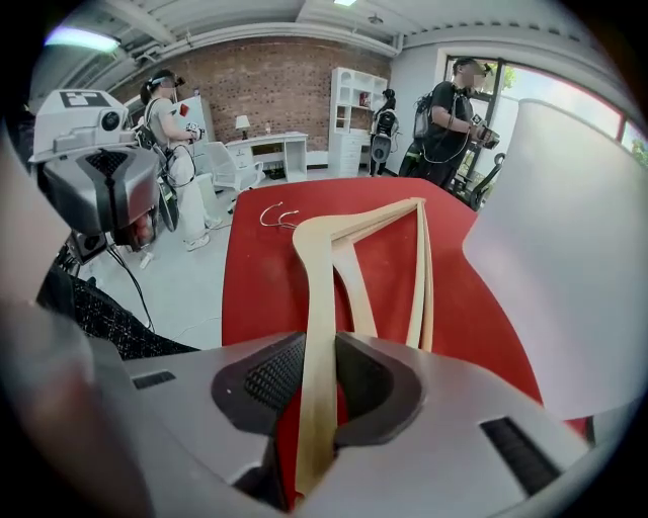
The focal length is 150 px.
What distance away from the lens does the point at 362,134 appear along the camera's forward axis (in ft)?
8.410

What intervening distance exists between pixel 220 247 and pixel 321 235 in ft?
5.227

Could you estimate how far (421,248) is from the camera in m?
0.193

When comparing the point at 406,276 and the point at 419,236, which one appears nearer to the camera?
the point at 406,276

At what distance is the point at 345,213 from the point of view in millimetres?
263

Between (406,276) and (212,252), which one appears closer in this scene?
(406,276)

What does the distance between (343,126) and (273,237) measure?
3.438m

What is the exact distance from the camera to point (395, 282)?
0.540 ft

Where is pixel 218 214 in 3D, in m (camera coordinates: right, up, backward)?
(-1.371, 0.544, -1.766)

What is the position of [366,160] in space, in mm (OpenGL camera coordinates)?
(1030, 2250, -3186)

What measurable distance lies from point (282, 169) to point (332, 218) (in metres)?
3.181

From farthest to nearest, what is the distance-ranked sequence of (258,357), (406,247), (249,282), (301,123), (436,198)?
1. (301,123)
2. (436,198)
3. (406,247)
4. (249,282)
5. (258,357)

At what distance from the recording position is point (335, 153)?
2595 millimetres

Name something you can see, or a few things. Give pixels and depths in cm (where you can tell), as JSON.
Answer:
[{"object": "hanger", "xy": [319, 304]}, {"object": "white desk", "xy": [265, 152], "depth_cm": 238.7}]

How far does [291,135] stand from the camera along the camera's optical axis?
2.023 metres

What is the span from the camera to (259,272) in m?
0.175

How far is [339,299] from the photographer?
0.146 meters

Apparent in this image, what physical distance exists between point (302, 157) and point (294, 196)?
257.1cm
